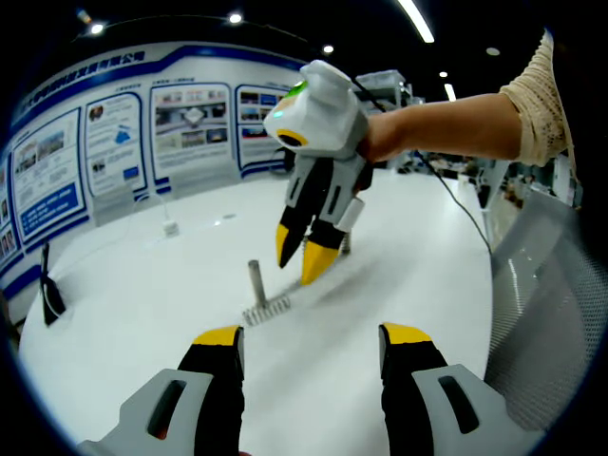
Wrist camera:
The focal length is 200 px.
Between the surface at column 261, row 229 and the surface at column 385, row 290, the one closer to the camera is the surface at column 385, row 290.
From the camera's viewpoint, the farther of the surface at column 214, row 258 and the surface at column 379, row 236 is the surface at column 379, row 236.
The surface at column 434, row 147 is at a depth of 189 mm.
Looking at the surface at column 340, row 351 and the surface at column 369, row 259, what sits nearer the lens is the surface at column 340, row 351.
